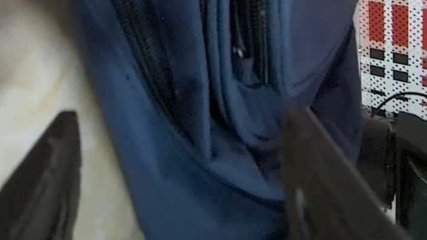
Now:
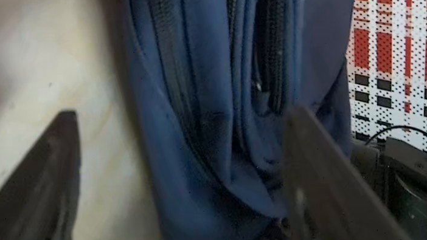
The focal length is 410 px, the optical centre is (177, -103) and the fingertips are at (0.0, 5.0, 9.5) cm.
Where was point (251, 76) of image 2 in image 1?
[230, 39]
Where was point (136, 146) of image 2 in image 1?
[97, 116]
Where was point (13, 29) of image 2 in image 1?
out of view
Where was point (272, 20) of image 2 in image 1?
out of view
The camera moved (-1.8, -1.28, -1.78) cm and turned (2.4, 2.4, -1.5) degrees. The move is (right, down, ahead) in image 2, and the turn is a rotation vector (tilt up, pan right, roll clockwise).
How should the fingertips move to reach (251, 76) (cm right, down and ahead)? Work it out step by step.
In image 1: (230, 39)
Lens distortion: small
With the camera's turn undone = (230, 39) rotated by (-2.4, -2.4, 1.5) degrees = (209, 59)
Disparity in x = 209 - 251 = -42 px
Pixels from centre = 209 - 177 = 32 px
Depth = (focal length * move right - pixels from centre * move ahead) / disparity = (410 * (-1.8) - 32 * (-1.78)) / (-42) = (-738 - (-56.96)) / (-42) = -681.04 / (-42) = 16.2 cm
Right of the camera ~ 2.9 cm
Down from the camera ~ 6.6 cm
Offset = (right, down, depth) - fingertips = (2.9, 6.6, 16.2) - (0.0, 5.0, 9.5) = (2.9, 1.6, 6.7) cm
Would closing now pinch that exact spot? no
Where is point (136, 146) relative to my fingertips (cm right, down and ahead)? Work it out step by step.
In image 1: (97, 116)
Lens distortion: small
With the camera's turn undone = (97, 116) rotated by (-2.4, -2.4, 1.5) degrees = (71, 138)
Disparity in x = 71 - 136 = -65 px
Pixels from centre = 71 - 177 = -106 px
Depth = (focal length * move right - pixels from centre * move ahead) / disparity = (410 * (-1.8) - (-106) * (-1.78)) / (-65) = (-738 - 188.68) / (-65) = -926.68 / (-65) = 14.3 cm
Right of the camera ~ -1.4 cm
Down from the camera ~ 8.2 cm
Offset = (right, down, depth) - fingertips = (-1.4, 8.2, 14.3) - (0.0, 5.0, 9.5) = (-1.4, 3.2, 4.8) cm
Would closing now pinch that exact spot? no
